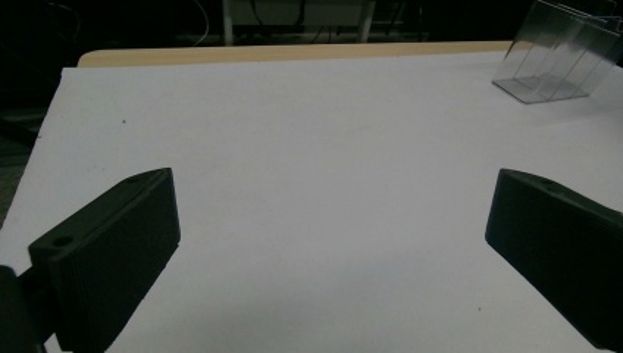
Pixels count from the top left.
How much distance lies between the surface at (x=112, y=331) and the surface at (x=463, y=77), point to point? -> The distance is about 18.5 inches.
The surface at (x=348, y=119) or the surface at (x=112, y=331), which one's closer? -> The surface at (x=112, y=331) sits closer.
Depth check: which is nearer the camera, the surface at (x=52, y=206) or the surface at (x=281, y=156)? -> The closer one is the surface at (x=52, y=206).
Please compare the surface at (x=463, y=77) and the surface at (x=62, y=102) and say which is nearer to the camera. -> The surface at (x=62, y=102), by the look of it.
Give me the range from the camera to the surface at (x=110, y=322). -> It's roughly 2.5 inches from the lens.
